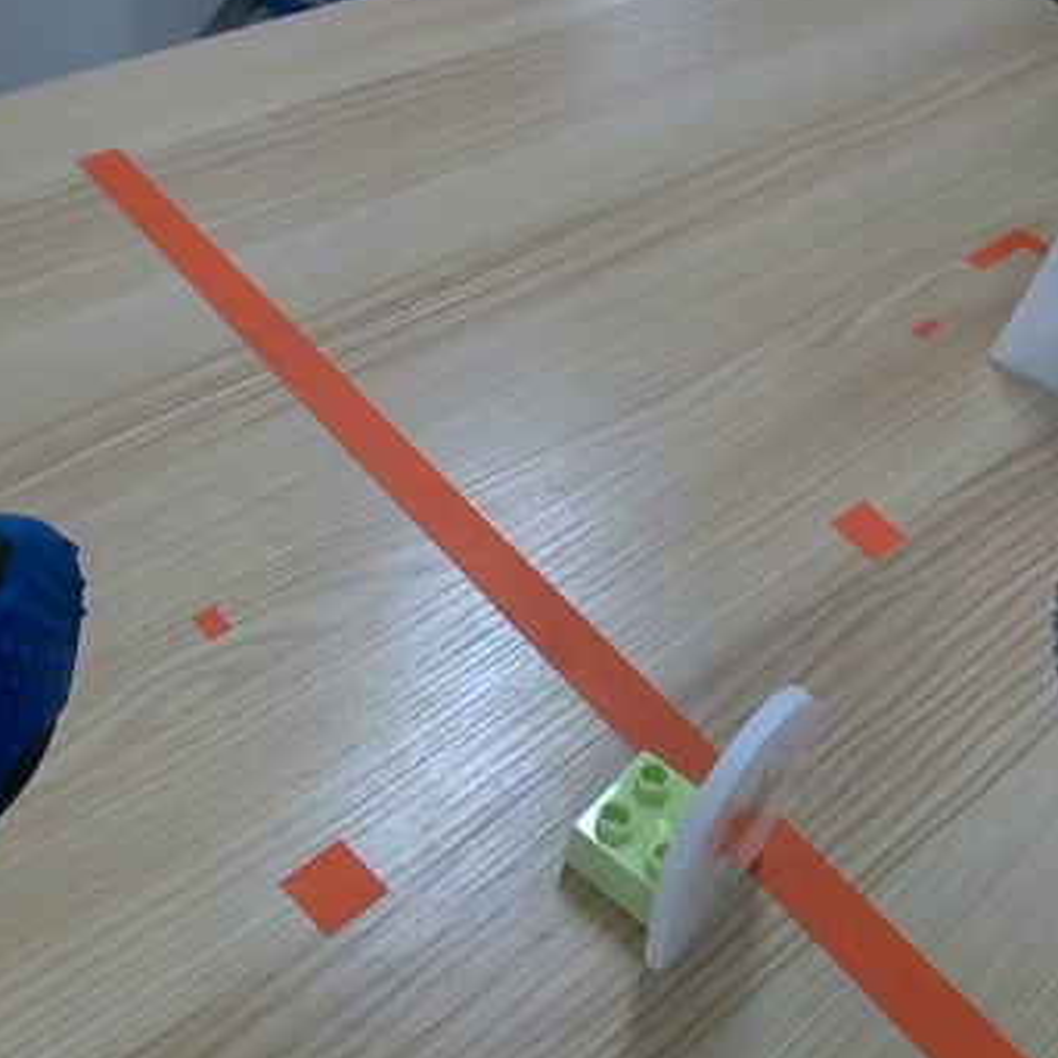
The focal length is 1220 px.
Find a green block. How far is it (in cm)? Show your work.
Position in the image: (622, 839)
Edges: (603, 891), (655, 758)
Size in the image = √((655 - 603)² + (891 - 758)²) = 143 px
Actual size ≈ 3.6 cm
Distance = focal length · actual size / size in the image = 1220 · 3.6 / 143 = 30.7 cm
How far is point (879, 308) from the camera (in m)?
0.49
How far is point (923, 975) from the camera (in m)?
0.31
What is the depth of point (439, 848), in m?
0.32
